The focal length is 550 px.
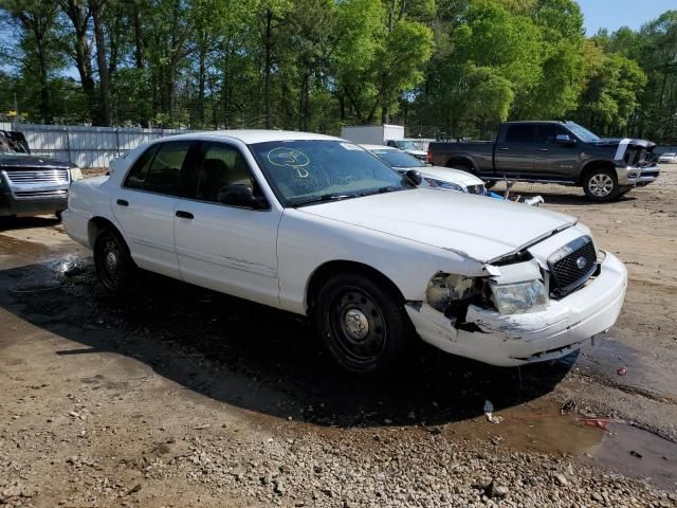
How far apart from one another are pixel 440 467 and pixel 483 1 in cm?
5663

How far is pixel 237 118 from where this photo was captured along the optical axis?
3944 centimetres

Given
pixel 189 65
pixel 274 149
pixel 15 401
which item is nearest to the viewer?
pixel 15 401

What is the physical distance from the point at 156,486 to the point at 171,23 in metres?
33.9

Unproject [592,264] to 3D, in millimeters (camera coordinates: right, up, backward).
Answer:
(1794, -71, -3846)

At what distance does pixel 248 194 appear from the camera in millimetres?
3975

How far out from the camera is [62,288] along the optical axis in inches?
237

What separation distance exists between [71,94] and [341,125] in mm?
21247

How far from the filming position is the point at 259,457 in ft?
9.46

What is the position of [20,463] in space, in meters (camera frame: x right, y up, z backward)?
(-1.66, -1.09, -2.85)

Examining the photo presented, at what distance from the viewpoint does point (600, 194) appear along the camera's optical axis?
45.6 feet

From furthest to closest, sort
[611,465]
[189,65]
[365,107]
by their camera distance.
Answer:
[365,107]
[189,65]
[611,465]

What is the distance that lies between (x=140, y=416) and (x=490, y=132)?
5428cm

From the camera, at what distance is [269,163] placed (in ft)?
14.0

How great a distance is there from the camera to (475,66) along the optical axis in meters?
49.0

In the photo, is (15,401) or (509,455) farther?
(15,401)

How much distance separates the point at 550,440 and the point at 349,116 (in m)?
47.9

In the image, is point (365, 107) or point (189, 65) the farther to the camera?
point (365, 107)

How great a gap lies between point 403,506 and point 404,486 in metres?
0.15

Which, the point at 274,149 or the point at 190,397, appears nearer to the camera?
the point at 190,397

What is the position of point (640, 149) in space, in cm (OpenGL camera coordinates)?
(758, 261, -1369)

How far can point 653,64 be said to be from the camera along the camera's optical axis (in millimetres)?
79625

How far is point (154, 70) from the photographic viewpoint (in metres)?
34.7
